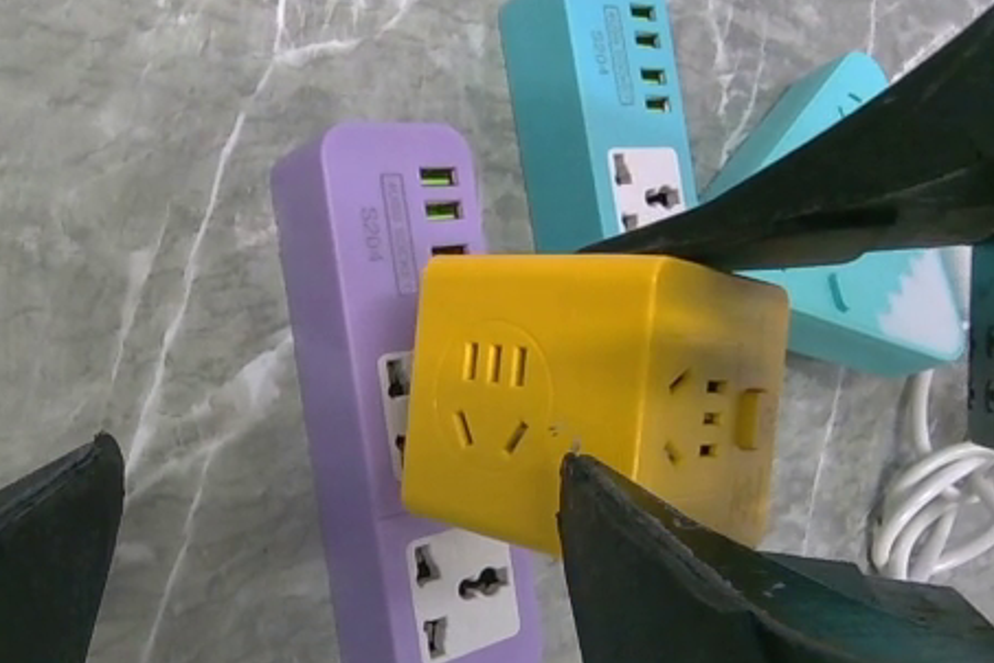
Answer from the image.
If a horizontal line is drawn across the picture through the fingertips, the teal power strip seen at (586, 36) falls above it.
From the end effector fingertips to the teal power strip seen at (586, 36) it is 0.188 m.
